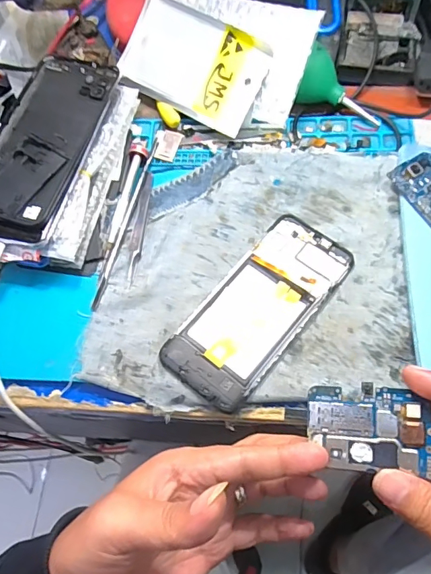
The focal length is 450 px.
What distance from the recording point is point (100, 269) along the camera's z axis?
36.7 centimetres

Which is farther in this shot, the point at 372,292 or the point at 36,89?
the point at 36,89

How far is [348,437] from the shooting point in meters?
0.243

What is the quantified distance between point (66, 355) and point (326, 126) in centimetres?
29.9

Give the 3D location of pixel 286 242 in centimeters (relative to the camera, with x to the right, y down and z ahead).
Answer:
(5.8, -3.6, 36.3)

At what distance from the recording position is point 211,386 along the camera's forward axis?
31.5 centimetres

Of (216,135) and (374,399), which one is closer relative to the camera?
(374,399)

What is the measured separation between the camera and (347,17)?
443 millimetres

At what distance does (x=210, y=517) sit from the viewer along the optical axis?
7.36 inches

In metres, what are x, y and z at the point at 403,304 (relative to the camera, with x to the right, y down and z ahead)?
(0.143, 0.014, 0.335)

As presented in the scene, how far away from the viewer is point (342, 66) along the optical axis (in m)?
0.431

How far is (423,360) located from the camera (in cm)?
30.7

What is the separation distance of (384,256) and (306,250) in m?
0.062

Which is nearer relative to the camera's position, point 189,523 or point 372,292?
point 189,523

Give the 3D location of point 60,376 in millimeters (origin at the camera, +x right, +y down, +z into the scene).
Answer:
(-117, 68, 336)

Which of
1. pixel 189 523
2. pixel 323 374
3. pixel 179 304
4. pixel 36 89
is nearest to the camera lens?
pixel 189 523

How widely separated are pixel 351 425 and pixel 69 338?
0.218 meters

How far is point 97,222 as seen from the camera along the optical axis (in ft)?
1.245

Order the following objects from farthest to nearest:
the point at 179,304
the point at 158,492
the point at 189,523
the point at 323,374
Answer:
1. the point at 179,304
2. the point at 323,374
3. the point at 158,492
4. the point at 189,523

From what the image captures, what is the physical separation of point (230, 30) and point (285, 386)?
0.302 m

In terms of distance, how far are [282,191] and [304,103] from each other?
0.090m

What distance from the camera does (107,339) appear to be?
0.344 m

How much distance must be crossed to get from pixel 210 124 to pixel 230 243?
0.116 metres
